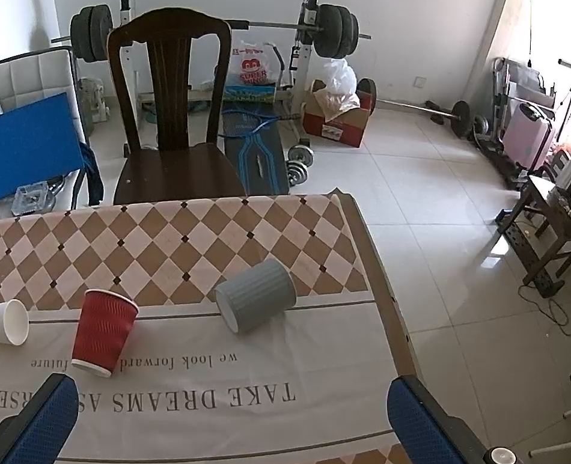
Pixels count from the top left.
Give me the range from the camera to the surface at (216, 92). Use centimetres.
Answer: Approximately 129.2 cm.
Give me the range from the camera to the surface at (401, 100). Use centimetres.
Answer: Approximately 276.5 cm.
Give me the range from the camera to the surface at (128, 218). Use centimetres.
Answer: Approximately 68.3 cm.
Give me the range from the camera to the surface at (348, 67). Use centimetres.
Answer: Approximately 199.8 cm.
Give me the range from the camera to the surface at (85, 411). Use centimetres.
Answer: Approximately 43.2 cm.
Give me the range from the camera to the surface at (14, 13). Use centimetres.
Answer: Approximately 118.5 cm.
